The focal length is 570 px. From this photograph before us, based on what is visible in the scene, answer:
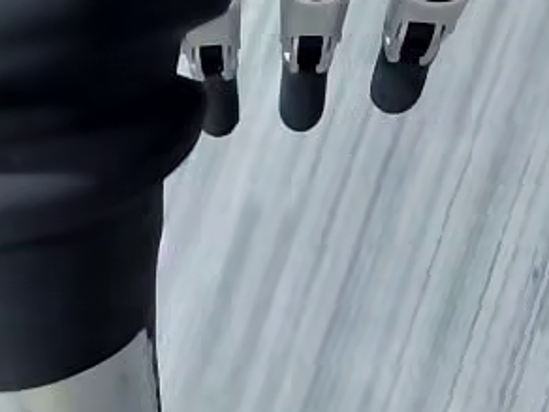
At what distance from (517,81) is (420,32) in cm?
57.7

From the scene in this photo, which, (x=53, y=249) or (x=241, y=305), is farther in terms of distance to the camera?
(x=241, y=305)

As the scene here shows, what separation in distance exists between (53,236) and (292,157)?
768 mm

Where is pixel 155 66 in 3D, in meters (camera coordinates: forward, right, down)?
(0.057, -0.012, -0.014)

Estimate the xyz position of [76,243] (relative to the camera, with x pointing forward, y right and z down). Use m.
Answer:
(0.059, -0.021, 0.004)

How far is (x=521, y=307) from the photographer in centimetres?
59.4

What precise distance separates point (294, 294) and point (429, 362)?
7.65 inches

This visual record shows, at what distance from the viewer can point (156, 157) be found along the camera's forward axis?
0.06 meters

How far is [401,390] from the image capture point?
2.067 ft

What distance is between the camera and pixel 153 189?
0.07 m

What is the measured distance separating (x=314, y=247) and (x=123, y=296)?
692 millimetres

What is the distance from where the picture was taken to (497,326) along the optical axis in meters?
0.60

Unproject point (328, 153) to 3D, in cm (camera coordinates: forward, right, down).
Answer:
(78.7, 7.1, -7.0)

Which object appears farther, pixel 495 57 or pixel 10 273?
pixel 495 57

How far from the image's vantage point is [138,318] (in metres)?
0.07

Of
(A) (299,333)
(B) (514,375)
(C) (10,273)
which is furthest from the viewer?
(A) (299,333)

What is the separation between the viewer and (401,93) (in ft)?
0.58

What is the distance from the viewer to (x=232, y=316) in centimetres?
79.5

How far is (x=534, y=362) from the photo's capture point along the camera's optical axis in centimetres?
57.2

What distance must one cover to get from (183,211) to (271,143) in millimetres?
185

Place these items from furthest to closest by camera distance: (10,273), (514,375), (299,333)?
1. (299,333)
2. (514,375)
3. (10,273)

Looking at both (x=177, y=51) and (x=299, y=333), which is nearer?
(x=177, y=51)

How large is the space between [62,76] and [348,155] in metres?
0.73
